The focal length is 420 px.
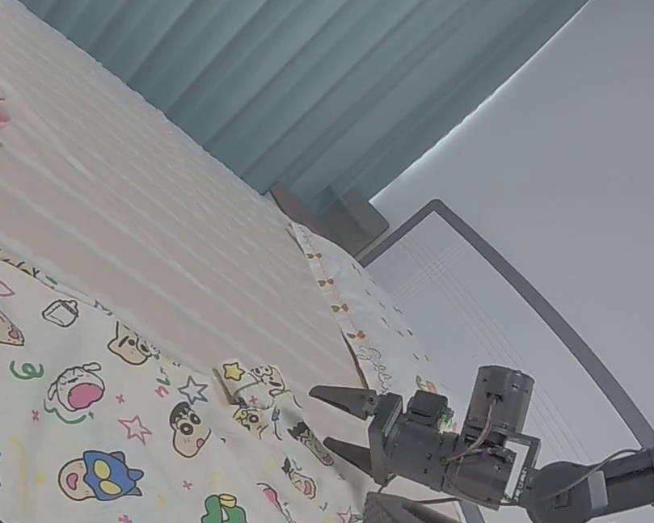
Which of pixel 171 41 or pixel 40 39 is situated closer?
pixel 40 39

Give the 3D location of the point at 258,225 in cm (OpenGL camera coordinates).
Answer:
(-17.1, 9.4, -106.9)

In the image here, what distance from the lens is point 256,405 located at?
42.6 centimetres

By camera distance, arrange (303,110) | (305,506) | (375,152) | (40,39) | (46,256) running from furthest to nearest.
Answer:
1. (375,152)
2. (303,110)
3. (40,39)
4. (305,506)
5. (46,256)

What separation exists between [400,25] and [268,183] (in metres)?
0.816

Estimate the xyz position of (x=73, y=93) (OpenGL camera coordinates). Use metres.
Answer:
(-0.446, 0.332, -0.660)

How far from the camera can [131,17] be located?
1.204 metres

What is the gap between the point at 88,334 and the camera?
277 mm

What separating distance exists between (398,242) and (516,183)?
0.476 metres

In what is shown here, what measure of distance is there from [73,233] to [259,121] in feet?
4.390

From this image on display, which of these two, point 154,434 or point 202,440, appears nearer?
point 154,434

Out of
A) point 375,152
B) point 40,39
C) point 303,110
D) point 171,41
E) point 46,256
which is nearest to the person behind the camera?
point 46,256

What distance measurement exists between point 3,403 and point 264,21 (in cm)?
153.0

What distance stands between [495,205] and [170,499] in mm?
1501

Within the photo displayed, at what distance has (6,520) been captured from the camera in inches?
5.51

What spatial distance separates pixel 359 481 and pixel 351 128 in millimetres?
1497

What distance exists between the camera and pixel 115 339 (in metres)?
0.296

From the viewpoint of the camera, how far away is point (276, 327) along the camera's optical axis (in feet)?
2.175

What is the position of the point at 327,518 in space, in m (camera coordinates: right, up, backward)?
(0.015, -0.257, -0.392)

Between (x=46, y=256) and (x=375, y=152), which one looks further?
(x=375, y=152)

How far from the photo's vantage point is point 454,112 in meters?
1.874

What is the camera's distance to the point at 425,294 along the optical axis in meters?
1.429

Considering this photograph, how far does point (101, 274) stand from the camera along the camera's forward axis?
0.358m
